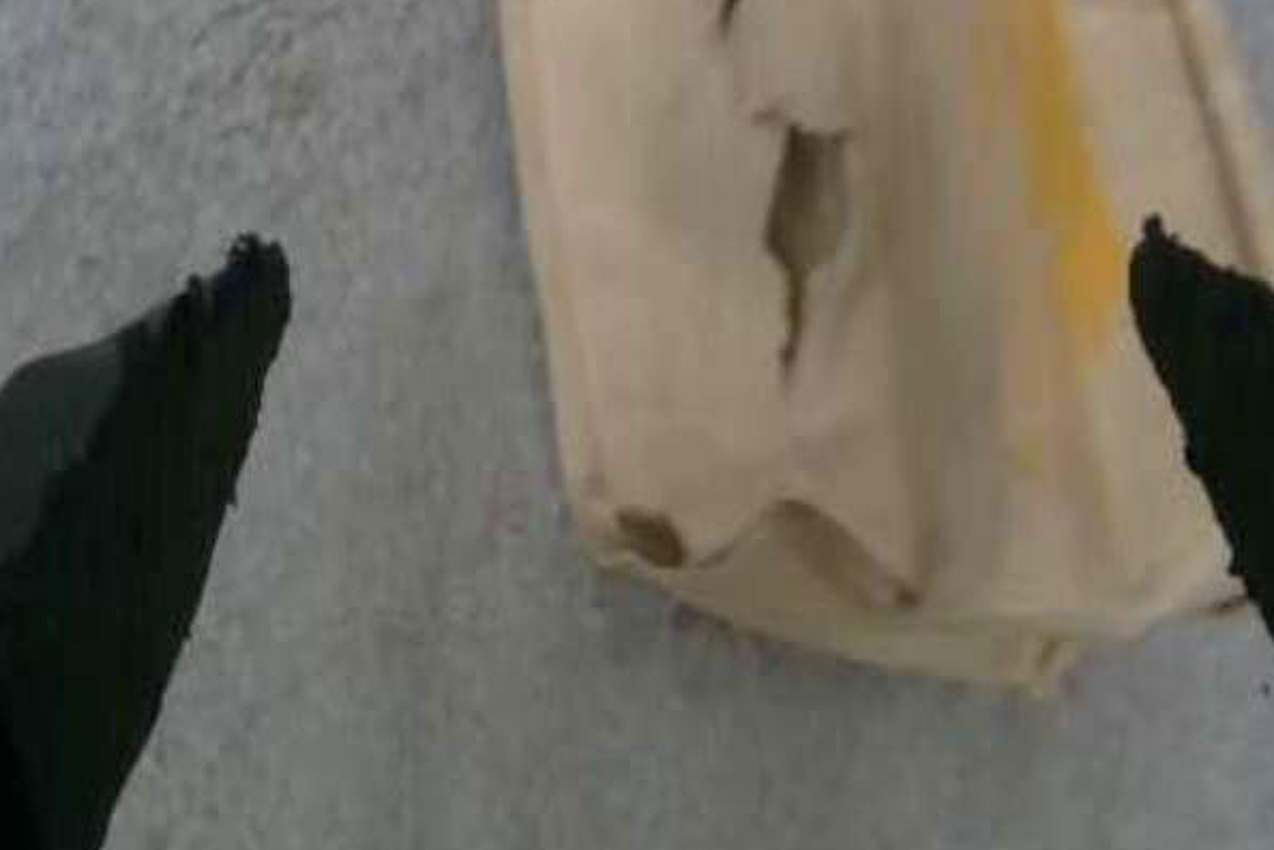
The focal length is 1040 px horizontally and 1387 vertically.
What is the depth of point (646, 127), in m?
0.187
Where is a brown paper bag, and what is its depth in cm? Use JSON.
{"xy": [869, 52], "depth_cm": 16.1}
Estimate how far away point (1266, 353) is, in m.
0.102
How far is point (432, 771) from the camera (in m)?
0.191
